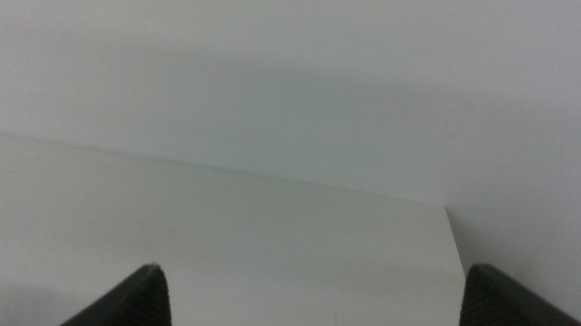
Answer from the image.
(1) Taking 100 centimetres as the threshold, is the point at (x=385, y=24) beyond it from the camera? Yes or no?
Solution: No
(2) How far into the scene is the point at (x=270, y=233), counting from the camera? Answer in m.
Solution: 0.573 metres
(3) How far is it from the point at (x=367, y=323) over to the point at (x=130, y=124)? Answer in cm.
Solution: 39.7 centimetres
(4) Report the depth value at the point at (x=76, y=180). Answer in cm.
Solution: 61.0 centimetres
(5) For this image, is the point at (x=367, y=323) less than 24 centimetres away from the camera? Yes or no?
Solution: No
